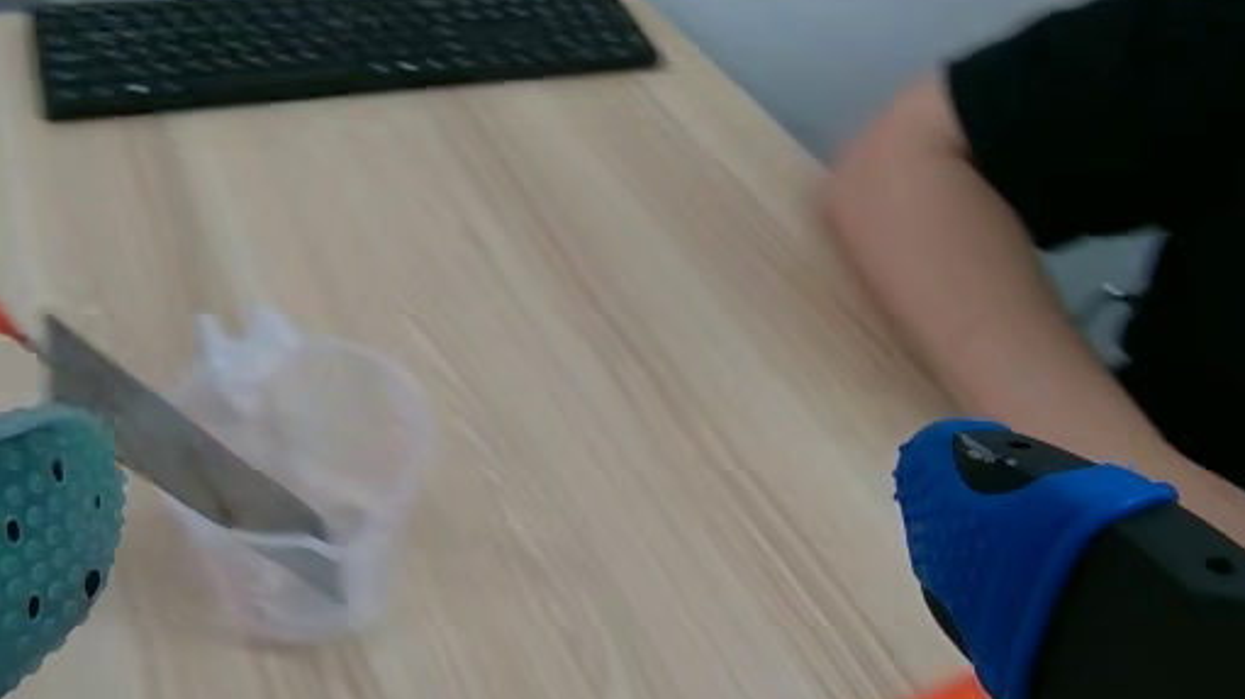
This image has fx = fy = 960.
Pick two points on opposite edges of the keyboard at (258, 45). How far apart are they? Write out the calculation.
Real span ≈ 40.6 cm
Endpoints: (37, 64), (630, 15)
Span in the image = sqrt((630 - 37)^2 + (64 - 15)^2) = 595 px
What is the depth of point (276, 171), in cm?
55.5
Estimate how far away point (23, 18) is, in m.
0.62
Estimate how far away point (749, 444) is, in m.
0.46
